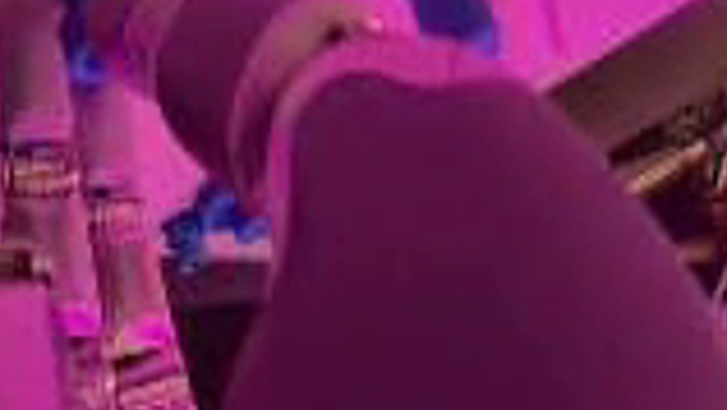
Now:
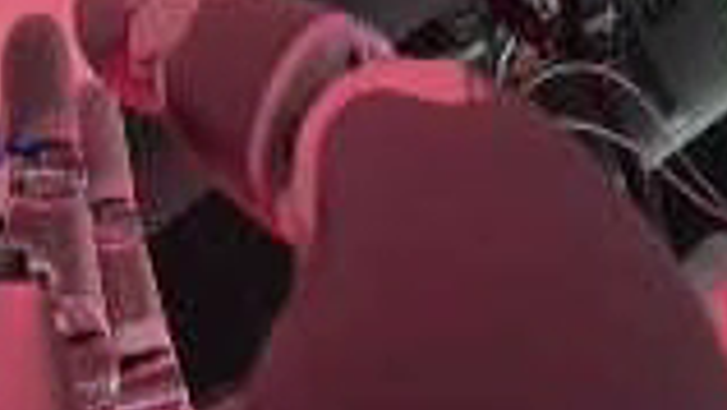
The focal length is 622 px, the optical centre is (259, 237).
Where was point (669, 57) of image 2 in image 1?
out of view
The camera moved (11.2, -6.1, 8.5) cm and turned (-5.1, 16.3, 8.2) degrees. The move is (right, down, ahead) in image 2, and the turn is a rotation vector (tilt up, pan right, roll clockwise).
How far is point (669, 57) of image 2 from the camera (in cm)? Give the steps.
Match in image 1: out of view, so can't triangulate
Estimated depth ≈ 126.6 cm
